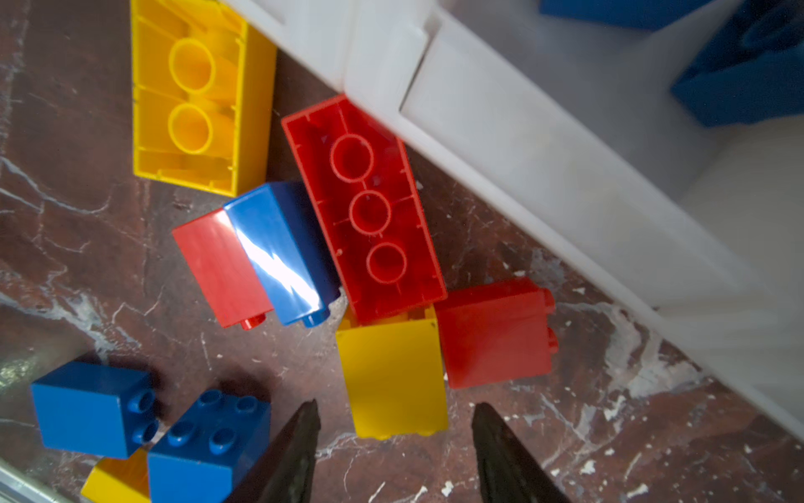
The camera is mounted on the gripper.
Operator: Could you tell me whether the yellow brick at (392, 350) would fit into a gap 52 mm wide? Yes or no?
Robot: Yes.
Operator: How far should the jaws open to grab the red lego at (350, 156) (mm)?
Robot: Just about 31 mm.
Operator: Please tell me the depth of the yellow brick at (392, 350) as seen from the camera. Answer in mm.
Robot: 89 mm, roughly.
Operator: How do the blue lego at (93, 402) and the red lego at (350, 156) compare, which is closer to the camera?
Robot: I'd say the red lego.
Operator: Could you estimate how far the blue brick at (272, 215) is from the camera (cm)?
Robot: Close to 8.0 cm.
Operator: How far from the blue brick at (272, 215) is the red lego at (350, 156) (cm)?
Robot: Best guess: 2.8 cm.
